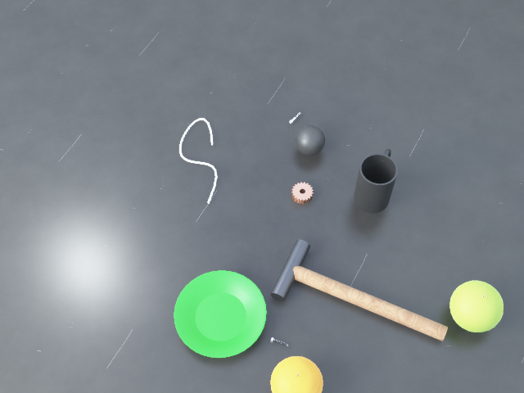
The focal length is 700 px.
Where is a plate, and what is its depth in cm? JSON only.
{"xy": [219, 313], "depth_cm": 116.5}
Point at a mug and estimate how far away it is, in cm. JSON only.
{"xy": [376, 173], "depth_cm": 126.4}
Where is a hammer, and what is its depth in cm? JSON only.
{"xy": [348, 294], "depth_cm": 116.0}
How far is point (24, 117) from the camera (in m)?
1.384
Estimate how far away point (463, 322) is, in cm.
111.0
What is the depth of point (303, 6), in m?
1.535
